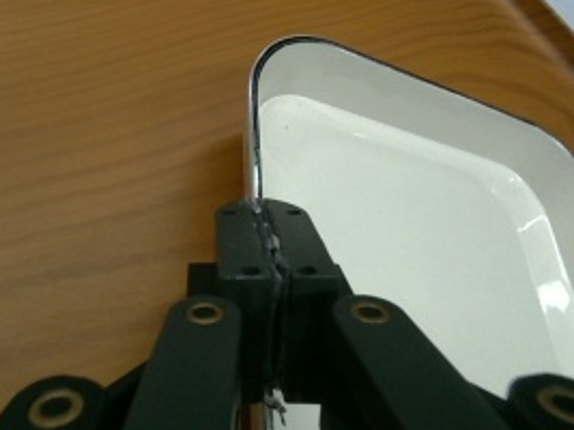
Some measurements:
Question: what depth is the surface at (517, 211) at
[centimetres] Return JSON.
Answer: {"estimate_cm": 20.1}

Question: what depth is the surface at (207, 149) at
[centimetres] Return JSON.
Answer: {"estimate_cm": 14.6}

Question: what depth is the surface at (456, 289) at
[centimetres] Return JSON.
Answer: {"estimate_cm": 16.9}

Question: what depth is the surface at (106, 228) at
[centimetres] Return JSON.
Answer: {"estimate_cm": 12.0}

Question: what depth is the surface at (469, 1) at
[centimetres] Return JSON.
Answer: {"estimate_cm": 26.4}

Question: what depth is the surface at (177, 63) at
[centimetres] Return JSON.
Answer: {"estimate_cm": 15.6}

